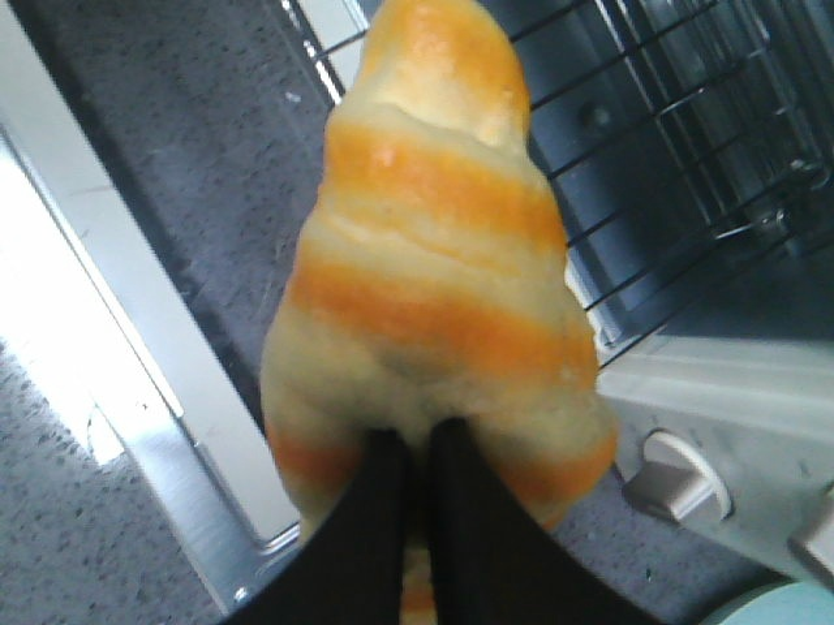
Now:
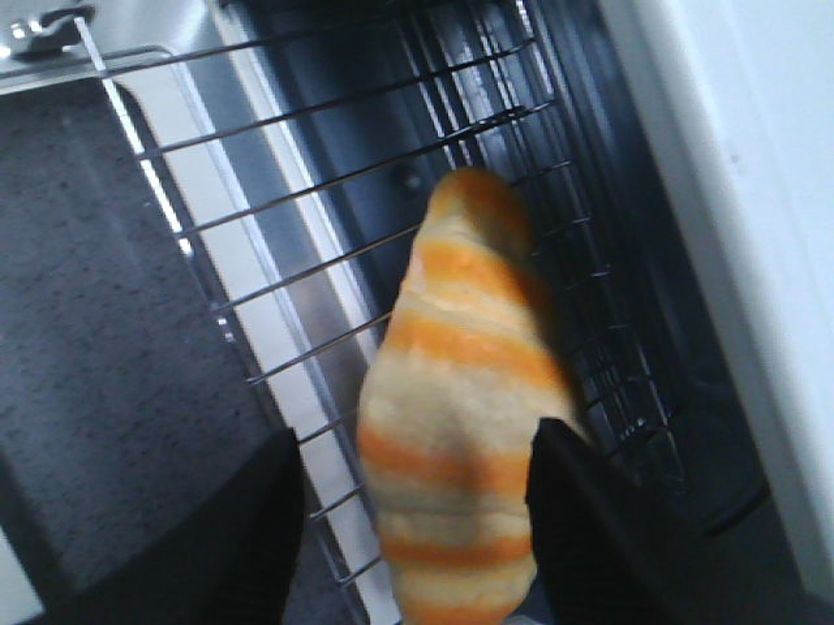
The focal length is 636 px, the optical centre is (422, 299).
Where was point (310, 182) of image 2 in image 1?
out of view
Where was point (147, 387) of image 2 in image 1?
[261, 140]
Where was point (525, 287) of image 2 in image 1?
moved
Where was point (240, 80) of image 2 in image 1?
out of view
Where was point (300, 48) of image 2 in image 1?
out of view
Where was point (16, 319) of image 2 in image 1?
[140, 78]
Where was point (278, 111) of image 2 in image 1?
out of view
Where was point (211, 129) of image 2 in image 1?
out of view
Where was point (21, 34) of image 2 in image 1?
out of view
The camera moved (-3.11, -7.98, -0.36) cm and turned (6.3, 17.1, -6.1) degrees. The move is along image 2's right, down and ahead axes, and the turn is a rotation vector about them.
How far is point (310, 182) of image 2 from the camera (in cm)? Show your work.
Match in image 1: out of view, so can't triangulate
Estimated depth ≈ 23.2 cm
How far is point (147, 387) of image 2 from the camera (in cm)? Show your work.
Match in image 1: (261, 140)
Lens distortion: small
Corrected for the turn = (261, 140) rotated by (-6.3, -17.1, 6.1) degrees = (60, 169)
Shift in y = 169 − 387 = -218 px
Pixels from centre = 169 − 299 = -130 px
Depth = (focal length × move down − pixels from centre × move ahead) / shift = (636 × (-7.98) − (-130) × (-0.36)) / (-218) = (-5075.28 − 46.8) / (-218) = -5122.08 / (-218) = 23.5 cm
